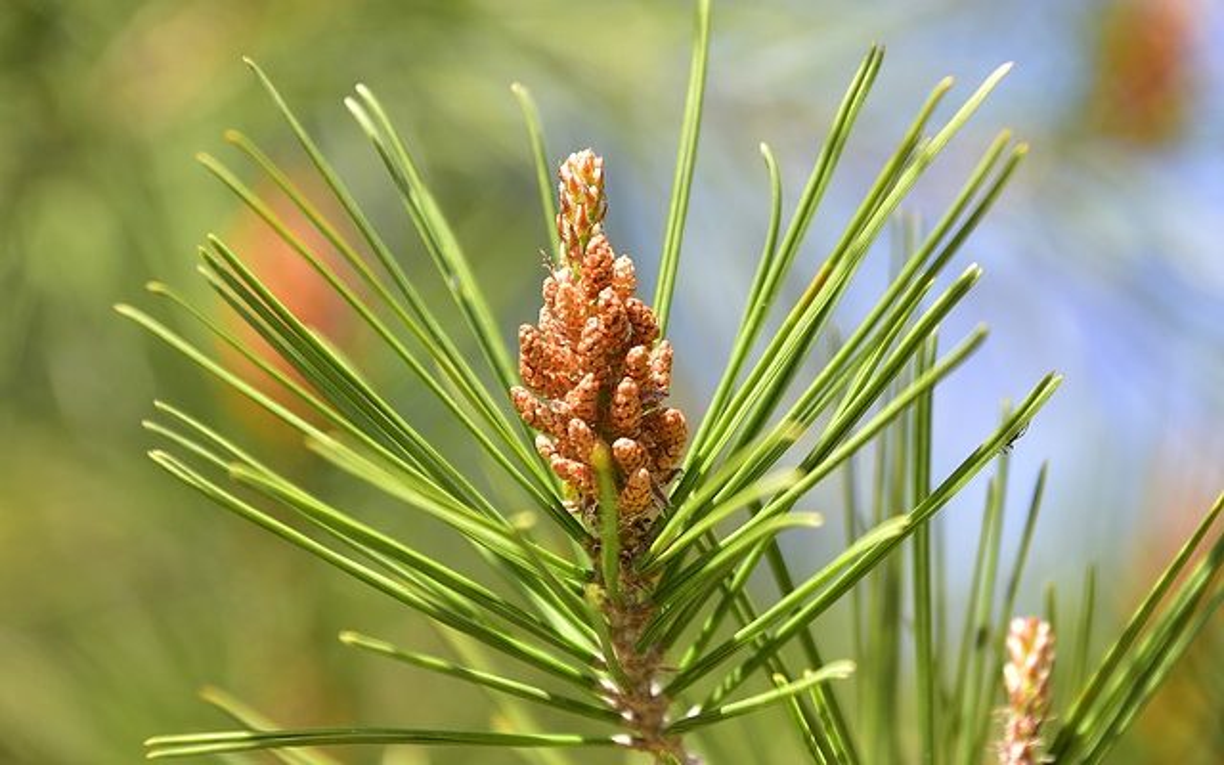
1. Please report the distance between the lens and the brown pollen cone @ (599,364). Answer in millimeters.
I'd say 305 mm.
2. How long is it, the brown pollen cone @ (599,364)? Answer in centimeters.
Roughly 5.4 cm.
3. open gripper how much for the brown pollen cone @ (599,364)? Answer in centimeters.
About 2.2 cm.
